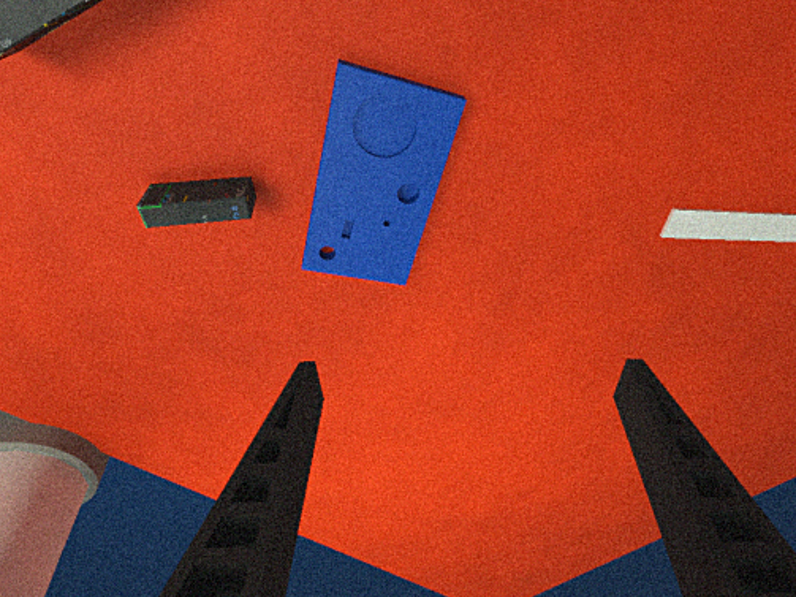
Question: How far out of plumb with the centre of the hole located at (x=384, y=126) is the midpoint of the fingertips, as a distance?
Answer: approx. 0.012 meters

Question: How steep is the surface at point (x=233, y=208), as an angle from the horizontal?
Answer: approx. 1°

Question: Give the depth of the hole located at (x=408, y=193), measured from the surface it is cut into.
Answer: approx. 0.007 meters

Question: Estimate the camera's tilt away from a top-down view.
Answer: approx. 38°

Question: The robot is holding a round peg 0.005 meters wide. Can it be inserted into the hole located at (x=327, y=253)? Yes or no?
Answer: yes

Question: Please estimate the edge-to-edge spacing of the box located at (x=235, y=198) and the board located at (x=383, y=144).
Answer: approx. 0.030 meters

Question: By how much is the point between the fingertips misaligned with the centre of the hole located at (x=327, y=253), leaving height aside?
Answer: approx. 0.078 meters

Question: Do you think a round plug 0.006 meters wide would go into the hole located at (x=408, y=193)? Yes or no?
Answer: yes

